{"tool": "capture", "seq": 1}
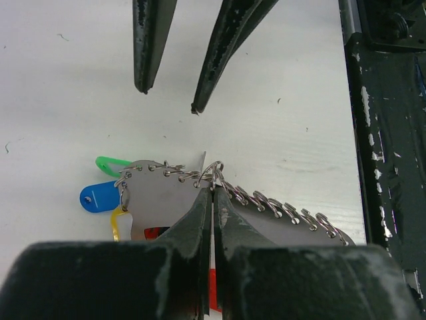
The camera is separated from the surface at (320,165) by 22.6 cm.
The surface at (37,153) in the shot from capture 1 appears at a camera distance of 22.2 cm.
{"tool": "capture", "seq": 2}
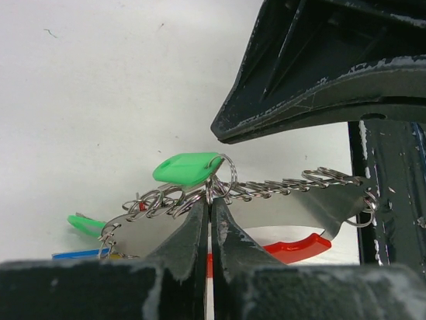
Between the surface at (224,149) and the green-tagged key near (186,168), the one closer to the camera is the green-tagged key near (186,168).
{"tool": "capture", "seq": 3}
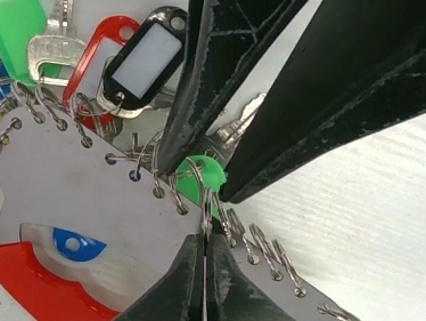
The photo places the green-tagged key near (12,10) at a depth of 18.0 cm.
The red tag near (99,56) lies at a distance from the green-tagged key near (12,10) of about 4.0 cm.
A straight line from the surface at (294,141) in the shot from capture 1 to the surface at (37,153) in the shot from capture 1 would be 22.5 cm long.
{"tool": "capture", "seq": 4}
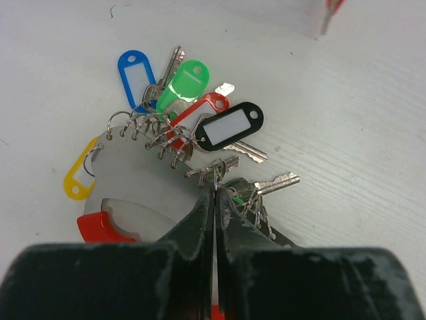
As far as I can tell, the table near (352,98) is 17.9 cm from the camera.
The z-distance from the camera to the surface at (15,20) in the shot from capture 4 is 20.5 cm.
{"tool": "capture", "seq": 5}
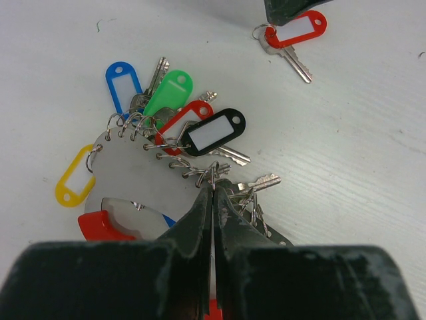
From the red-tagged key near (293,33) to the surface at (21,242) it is 24.8 cm.
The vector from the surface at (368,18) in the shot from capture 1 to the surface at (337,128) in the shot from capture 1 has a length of 15.0 cm.
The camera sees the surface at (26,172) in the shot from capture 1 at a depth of 21.5 cm.
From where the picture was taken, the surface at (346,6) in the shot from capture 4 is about 18.8 cm away.
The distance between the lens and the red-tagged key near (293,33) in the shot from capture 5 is 19.7 cm.
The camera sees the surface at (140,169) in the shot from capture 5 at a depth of 16.9 cm.
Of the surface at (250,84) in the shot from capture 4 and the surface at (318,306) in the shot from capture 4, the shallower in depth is the surface at (318,306) in the shot from capture 4.
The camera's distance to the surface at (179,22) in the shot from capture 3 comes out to 18.0 cm.
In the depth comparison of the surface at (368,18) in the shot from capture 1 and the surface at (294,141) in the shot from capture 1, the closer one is the surface at (294,141) in the shot from capture 1.
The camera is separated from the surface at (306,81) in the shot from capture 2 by 13.0 cm.
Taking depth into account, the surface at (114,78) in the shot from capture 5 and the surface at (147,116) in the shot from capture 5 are 4.4 cm apart.
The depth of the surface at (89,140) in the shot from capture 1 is 22.8 cm.
